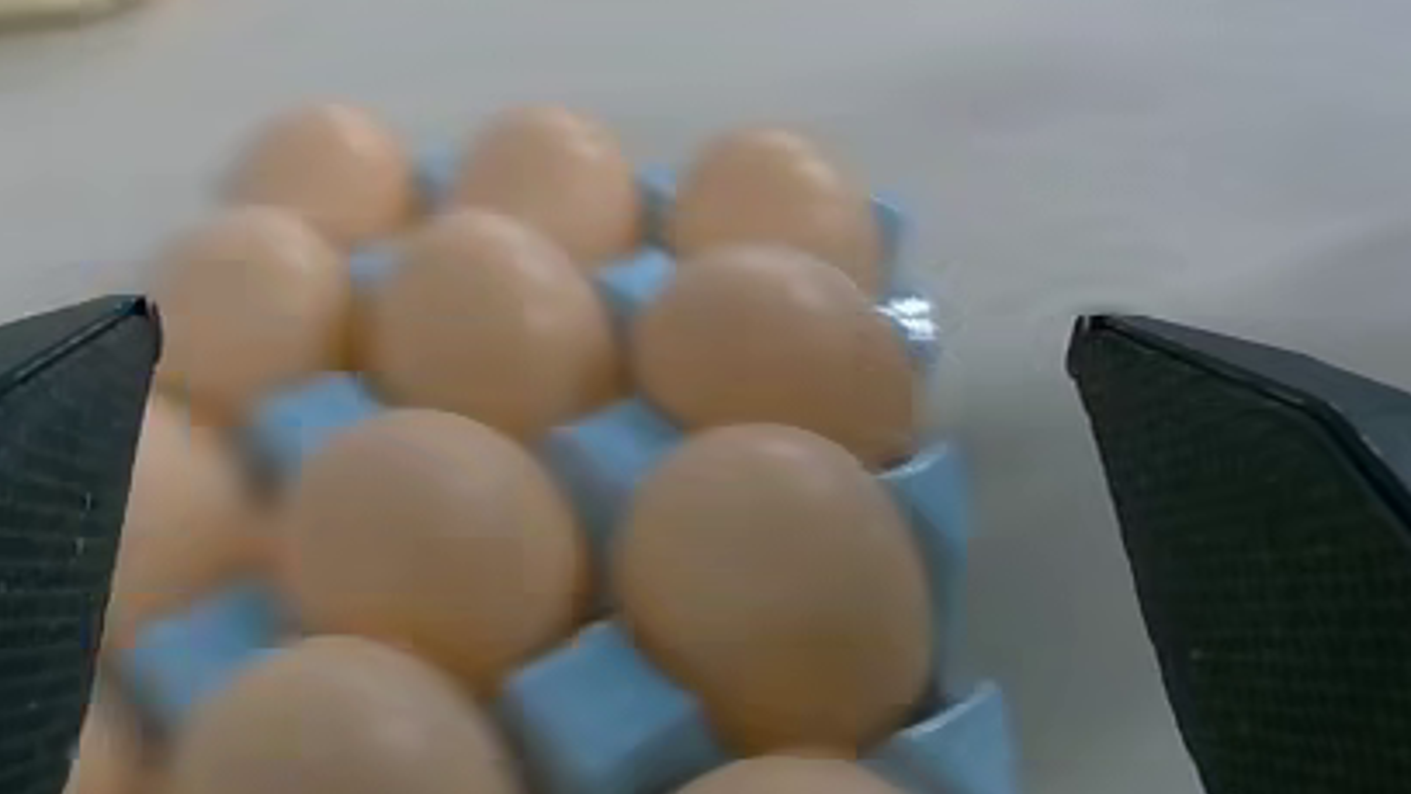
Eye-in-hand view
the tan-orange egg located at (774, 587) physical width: 4 centimeters
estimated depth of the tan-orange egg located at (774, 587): 17 centimeters
